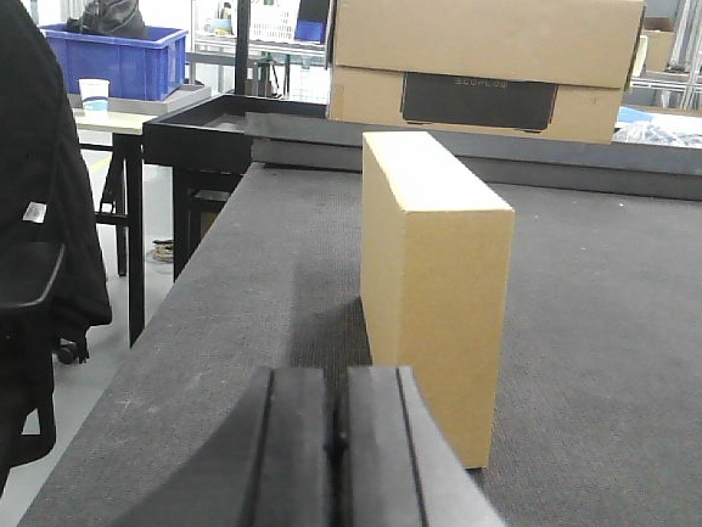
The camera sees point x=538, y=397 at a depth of 0.421 metres.
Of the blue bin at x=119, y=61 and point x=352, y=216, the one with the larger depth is the blue bin at x=119, y=61.
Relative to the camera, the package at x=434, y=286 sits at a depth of 0.298 metres.
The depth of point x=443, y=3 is 0.910 metres.
